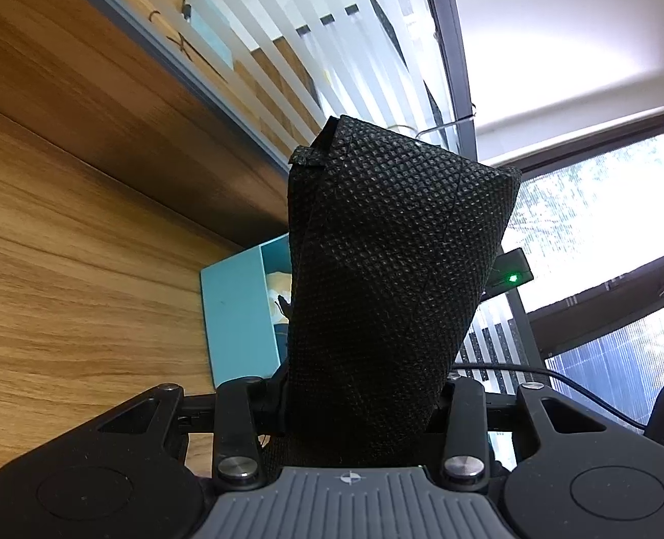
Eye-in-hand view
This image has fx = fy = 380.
The teal box seen at 240,317 appears at a camera distance of 37 centimetres.
The wooden desk seen at 35,266 appears at a camera distance of 21 centimetres.
The black woven shopping bag seen at 383,261 appears at a camera distance of 8 centimetres.
The spot at 556,289 appears at a camera distance of 149 centimetres.
The spot at 635,346 appears at a camera distance of 128 centimetres.
The spot at 543,234 appears at a camera distance of 155 centimetres.
Seen from the camera, the spot at 458,303 lies at a depth of 8 centimetres.
From the viewpoint of this photo, the spot at 378,317 is 8 centimetres away.
